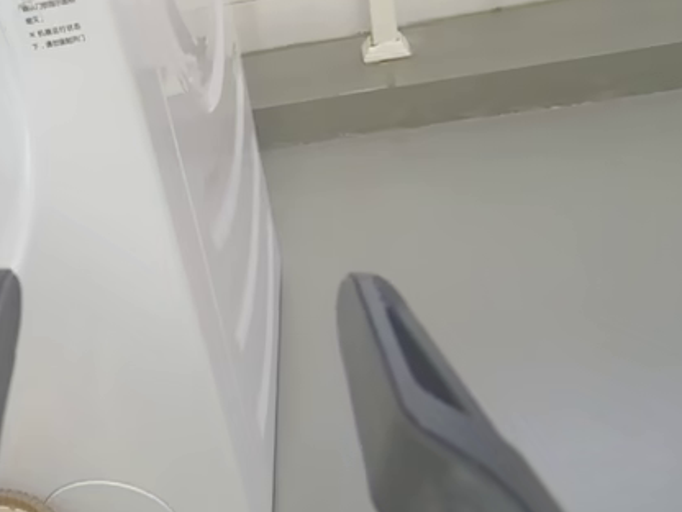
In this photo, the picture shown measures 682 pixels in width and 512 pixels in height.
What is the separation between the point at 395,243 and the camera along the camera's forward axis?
974 mm

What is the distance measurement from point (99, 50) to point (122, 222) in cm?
10.2

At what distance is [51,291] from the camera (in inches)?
18.05

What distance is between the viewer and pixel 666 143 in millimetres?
1084

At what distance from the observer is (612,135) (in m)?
1.111

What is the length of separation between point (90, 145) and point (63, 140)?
15mm

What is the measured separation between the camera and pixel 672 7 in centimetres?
122.3

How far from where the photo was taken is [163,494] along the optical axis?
56.2 cm

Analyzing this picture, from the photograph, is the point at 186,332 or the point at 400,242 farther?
the point at 400,242

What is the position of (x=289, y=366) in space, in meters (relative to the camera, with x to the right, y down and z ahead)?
(-0.055, 0.110, 0.816)

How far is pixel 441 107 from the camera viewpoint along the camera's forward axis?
116.2cm

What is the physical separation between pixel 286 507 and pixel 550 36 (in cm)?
79.5

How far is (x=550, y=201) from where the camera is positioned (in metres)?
1.014

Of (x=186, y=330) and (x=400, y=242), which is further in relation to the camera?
(x=400, y=242)

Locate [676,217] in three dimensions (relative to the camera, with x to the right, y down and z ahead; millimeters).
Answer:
(351, -44, 963)

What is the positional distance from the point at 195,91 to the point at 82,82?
149 millimetres

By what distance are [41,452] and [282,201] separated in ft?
1.958

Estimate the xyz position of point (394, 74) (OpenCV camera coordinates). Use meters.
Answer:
(0.072, -0.255, 1.163)

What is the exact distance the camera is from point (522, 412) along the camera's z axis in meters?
0.756

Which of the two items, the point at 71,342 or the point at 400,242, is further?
the point at 400,242

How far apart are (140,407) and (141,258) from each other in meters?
0.119
